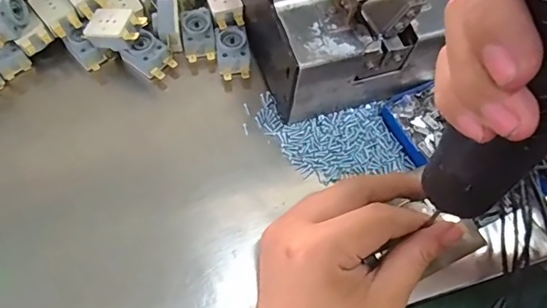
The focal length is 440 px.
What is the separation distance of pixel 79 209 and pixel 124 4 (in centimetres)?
24.0

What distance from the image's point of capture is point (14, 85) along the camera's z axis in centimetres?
35.8

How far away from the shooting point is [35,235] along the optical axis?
427 mm

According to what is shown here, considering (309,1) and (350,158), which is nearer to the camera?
(309,1)

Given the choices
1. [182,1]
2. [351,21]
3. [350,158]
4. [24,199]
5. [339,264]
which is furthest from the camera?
[24,199]

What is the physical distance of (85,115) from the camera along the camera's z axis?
500 millimetres

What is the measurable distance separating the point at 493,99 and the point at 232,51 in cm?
24.9

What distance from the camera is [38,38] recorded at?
13.63 inches

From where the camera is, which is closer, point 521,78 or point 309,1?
point 521,78

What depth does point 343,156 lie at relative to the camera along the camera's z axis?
33.8cm

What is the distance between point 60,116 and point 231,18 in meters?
0.239

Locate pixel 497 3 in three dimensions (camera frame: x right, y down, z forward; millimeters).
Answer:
(62, -42, 127)

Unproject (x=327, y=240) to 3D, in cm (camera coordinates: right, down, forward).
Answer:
(2.6, 4.3, 21.8)

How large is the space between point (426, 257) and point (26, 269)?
1.194 ft

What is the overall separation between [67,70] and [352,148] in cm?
26.0

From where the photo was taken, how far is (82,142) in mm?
494

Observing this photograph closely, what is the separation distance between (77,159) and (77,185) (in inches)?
1.20

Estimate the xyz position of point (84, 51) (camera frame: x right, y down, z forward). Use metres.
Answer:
(-0.154, -0.083, 0.349)

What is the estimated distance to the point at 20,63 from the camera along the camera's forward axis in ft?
1.143

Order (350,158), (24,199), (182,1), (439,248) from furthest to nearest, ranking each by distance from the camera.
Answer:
(24,199) > (182,1) > (350,158) > (439,248)

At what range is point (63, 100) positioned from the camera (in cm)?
48.1

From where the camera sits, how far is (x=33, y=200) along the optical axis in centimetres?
43.5

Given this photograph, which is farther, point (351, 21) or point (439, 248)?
point (351, 21)
